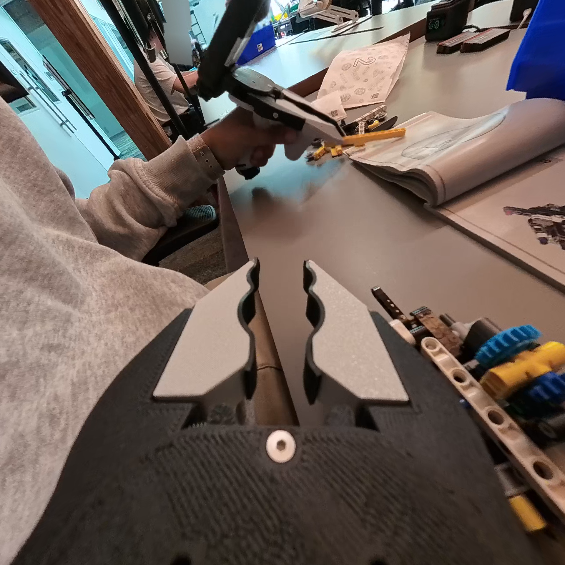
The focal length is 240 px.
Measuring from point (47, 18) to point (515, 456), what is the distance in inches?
81.32

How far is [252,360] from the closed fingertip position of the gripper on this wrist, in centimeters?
8.9

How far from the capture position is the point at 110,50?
1.326 metres

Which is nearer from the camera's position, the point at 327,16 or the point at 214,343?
the point at 214,343

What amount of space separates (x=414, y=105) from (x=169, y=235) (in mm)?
418

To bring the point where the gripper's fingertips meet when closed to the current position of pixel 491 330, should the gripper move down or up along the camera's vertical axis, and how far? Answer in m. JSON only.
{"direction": "down", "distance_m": 0.033}

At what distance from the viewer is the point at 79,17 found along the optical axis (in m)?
1.147

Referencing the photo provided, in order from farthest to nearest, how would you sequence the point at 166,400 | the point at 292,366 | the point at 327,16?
the point at 327,16, the point at 292,366, the point at 166,400

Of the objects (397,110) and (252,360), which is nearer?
(252,360)

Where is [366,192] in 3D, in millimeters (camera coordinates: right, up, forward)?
(94, 101, 266)

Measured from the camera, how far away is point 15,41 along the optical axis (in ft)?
12.167

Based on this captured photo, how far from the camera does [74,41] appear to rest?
119.5 centimetres

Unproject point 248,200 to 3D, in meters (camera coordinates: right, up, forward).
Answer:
(-0.051, 0.122, 0.353)

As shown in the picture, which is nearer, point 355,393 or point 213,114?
point 355,393

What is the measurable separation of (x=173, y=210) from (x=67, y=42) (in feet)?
5.543

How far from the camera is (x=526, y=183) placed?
19.5cm

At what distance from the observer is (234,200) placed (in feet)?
1.209

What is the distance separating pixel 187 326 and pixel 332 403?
0.055 meters

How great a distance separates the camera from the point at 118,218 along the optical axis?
29.6 centimetres

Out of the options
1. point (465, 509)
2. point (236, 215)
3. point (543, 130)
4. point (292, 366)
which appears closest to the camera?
point (465, 509)

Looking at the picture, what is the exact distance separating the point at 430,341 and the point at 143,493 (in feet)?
0.388

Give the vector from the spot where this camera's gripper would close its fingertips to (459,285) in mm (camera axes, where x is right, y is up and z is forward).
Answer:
(123, -16, 12)

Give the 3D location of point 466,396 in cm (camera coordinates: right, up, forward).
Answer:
(7.3, -4.5, 9.4)

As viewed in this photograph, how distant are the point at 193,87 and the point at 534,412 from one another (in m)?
1.987

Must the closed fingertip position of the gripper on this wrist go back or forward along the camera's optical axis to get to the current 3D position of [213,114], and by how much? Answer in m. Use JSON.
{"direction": "forward", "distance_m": 0.569}

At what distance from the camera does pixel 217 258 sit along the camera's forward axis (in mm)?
1547

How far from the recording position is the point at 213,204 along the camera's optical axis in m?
1.699
